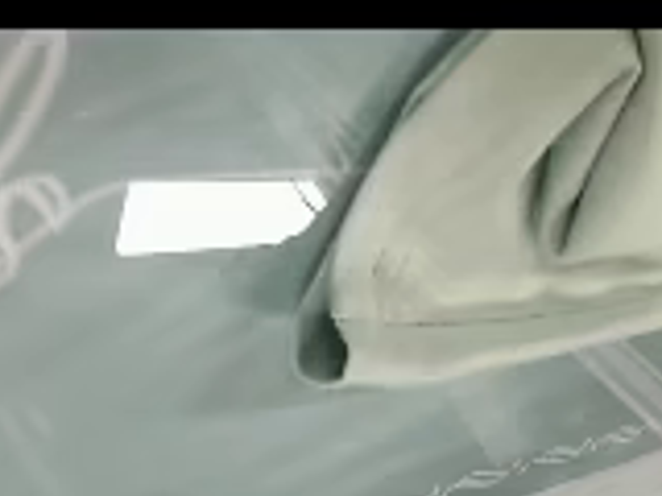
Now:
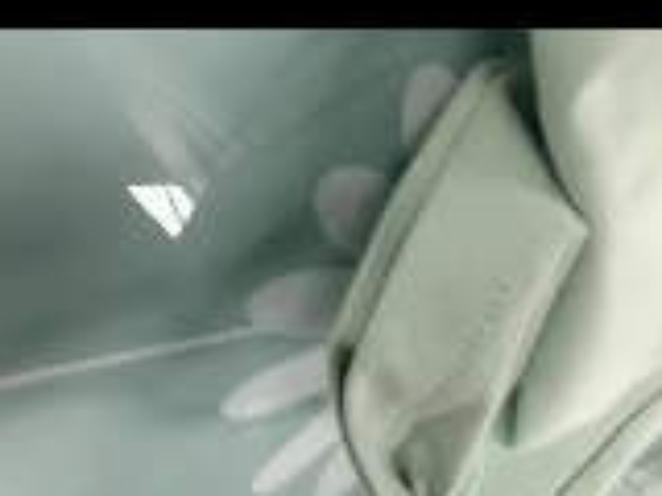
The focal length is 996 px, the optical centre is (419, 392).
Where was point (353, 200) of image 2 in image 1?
moved
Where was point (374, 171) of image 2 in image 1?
moved
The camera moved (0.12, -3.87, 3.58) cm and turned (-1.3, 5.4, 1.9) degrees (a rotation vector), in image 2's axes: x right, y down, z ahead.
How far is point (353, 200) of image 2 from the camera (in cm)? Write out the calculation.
Match in image 1: it moved, so can't triangulate
Estimated depth ~ 15.6 cm
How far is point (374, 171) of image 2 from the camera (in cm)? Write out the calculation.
Match in image 1: it moved, so can't triangulate
Estimated depth ~ 15.5 cm
